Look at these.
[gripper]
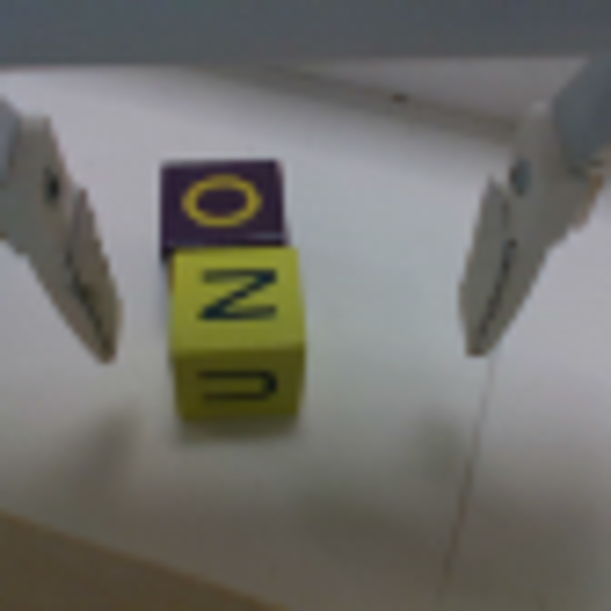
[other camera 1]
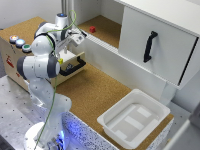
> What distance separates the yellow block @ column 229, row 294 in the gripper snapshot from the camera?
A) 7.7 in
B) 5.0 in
A
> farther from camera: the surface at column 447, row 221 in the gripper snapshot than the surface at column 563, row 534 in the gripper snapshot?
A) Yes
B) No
A
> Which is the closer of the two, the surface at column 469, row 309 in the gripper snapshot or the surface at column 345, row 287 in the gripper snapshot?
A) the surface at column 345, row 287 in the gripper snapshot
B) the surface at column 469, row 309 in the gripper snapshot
B
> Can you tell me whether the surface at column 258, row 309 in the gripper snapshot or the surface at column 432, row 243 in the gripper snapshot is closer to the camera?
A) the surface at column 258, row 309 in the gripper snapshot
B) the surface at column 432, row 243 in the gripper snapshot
A
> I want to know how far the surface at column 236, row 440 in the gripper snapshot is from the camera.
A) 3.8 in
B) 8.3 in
B
